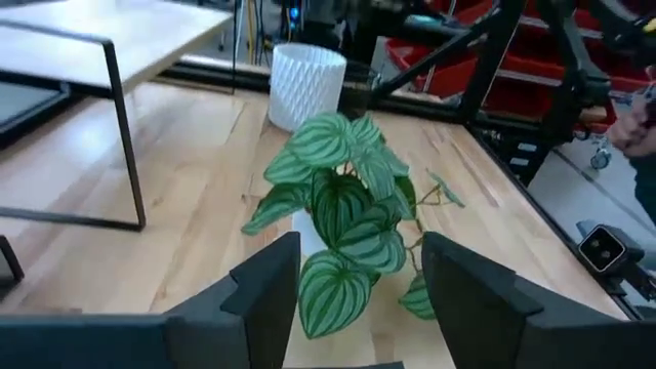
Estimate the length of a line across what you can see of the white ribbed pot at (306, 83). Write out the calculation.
Actual size ≈ 12.7 cm
Edge pixels: (269, 84), (339, 93)
Apparent size = √((339 - 269)² + (93 - 84)²) = 71 px
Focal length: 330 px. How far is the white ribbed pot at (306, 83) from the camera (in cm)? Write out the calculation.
Depth = focal length × actual size / apparent size = 330 × 12.7 / 71 = 59.0 cm
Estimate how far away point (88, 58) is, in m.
0.280
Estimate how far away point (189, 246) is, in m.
0.325
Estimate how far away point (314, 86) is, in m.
0.569
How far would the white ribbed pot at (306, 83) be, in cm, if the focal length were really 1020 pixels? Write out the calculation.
Depth = focal length × actual size / apparent size = 1020 × 12.7 / 71 = 182.5 cm
